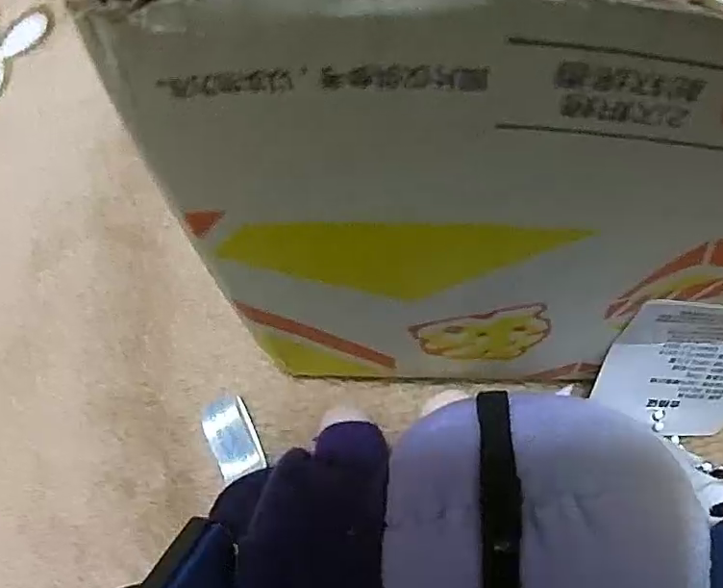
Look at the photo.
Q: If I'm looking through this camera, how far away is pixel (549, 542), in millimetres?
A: It's about 84 mm away.
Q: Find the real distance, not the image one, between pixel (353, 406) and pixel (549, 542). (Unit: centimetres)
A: That's roughly 6.6 cm.
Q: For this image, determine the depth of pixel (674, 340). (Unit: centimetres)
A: Somewhere near 10.7 cm.
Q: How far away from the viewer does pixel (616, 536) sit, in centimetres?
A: That's 8.4 cm.
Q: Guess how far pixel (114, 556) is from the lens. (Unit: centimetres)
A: About 13.0 cm.
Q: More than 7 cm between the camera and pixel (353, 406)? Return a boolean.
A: true
